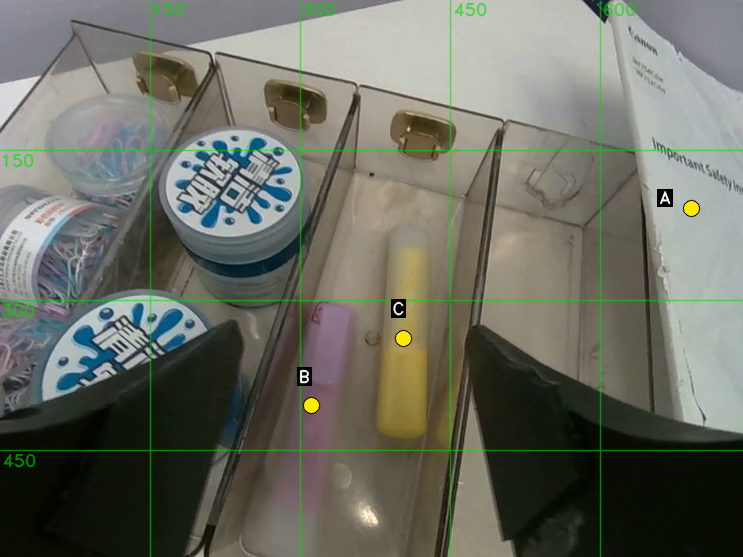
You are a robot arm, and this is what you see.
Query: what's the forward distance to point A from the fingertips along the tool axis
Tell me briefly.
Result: 100mm more.
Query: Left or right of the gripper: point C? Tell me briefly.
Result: From what I can see, right.
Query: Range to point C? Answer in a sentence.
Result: The depth is 234mm.
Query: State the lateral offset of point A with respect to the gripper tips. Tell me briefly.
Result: Looks like 173mm to the right.
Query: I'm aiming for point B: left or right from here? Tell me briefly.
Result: Looks like left.
